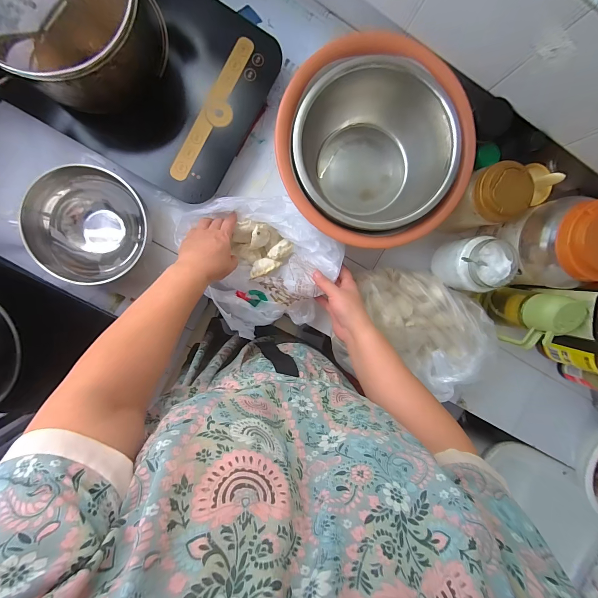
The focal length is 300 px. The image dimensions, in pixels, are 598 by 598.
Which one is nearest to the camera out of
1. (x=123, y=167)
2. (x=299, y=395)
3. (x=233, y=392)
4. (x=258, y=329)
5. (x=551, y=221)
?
(x=233, y=392)

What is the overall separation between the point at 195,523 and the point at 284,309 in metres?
0.368

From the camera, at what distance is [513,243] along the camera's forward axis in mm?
504

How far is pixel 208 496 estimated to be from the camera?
0.670ft

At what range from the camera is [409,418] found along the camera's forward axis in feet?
1.201

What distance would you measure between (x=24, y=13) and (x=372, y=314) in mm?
630

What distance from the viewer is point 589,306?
457 mm

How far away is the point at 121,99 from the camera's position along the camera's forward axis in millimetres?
476

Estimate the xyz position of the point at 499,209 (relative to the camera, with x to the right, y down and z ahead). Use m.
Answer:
(0.296, -0.132, 0.451)

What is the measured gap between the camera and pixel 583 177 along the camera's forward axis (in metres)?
0.507

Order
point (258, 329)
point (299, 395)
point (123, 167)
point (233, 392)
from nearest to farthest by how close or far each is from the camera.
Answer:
point (233, 392)
point (299, 395)
point (123, 167)
point (258, 329)

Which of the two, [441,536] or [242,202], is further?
[242,202]

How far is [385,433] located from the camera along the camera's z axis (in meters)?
0.291

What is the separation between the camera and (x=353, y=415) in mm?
323

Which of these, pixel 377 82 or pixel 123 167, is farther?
pixel 123 167

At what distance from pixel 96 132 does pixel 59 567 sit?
0.635 metres

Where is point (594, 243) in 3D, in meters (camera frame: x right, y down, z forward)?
(0.409, -0.076, 0.421)

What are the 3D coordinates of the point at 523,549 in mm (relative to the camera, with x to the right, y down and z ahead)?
(177, 197, 240)

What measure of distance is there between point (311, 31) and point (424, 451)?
67.1cm

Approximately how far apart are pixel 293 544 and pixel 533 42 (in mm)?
569

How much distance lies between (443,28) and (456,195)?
218 mm

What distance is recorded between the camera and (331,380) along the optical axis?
0.434 metres

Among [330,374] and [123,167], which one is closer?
[330,374]
